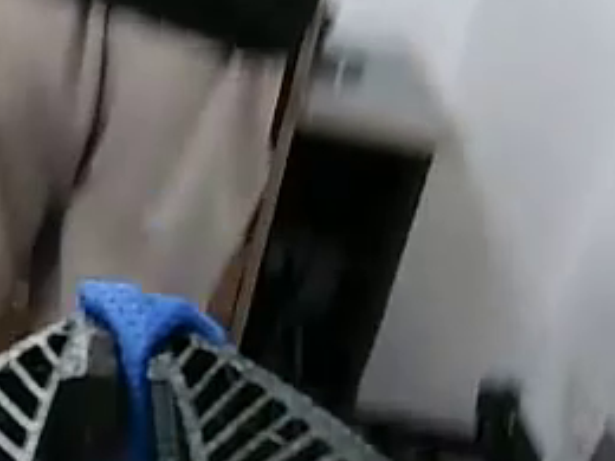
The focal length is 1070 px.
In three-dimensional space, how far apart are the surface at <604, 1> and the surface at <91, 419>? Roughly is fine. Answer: roughly 158 cm
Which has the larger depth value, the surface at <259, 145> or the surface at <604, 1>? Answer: The surface at <604, 1> is deeper.
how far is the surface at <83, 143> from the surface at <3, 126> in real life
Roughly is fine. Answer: Looks like 6 cm.
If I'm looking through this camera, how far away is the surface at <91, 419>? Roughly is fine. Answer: Around 12 cm.
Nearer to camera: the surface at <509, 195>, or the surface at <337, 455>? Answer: The surface at <337, 455>, by the look of it.
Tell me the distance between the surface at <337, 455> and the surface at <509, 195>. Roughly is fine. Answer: It's about 174 cm.
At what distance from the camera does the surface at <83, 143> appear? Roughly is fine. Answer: Somewhere near 78 cm.
